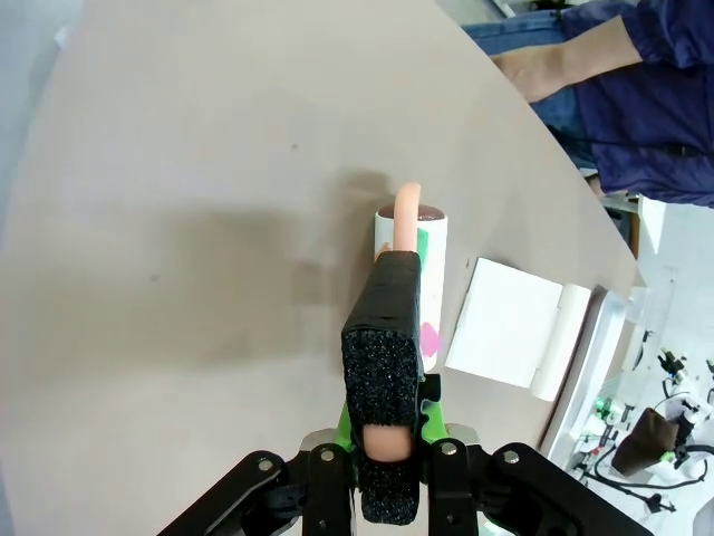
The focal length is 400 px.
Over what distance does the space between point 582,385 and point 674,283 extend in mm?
3234

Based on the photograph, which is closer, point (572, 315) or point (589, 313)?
point (572, 315)

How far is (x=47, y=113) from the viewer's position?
0.12m

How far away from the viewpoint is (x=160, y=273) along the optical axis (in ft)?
0.58

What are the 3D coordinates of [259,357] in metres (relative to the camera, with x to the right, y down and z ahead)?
(-0.056, 0.048, 0.225)

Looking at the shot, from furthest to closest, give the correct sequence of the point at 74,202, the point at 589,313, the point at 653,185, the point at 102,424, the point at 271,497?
the point at 589,313 → the point at 653,185 → the point at 102,424 → the point at 74,202 → the point at 271,497

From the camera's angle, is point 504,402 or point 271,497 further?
point 504,402

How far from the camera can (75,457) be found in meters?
0.16

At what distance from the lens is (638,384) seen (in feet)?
8.89

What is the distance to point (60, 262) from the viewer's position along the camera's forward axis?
14.3 centimetres

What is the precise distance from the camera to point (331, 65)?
20.8 centimetres

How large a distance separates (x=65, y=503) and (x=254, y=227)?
0.19 m

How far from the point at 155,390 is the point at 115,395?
22 millimetres

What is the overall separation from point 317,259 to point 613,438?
7.357ft

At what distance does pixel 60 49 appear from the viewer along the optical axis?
4.65 inches

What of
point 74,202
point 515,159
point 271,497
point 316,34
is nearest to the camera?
point 271,497

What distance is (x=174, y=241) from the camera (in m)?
0.18

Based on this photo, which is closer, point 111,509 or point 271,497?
point 271,497

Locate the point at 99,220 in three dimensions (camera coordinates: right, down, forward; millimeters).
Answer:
(-113, -23, 152)

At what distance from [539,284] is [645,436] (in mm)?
651

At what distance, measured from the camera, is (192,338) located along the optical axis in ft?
0.64

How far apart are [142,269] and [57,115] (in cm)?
8.1

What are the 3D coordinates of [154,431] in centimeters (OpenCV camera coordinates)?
(-11.0, 8.5, 18.9)
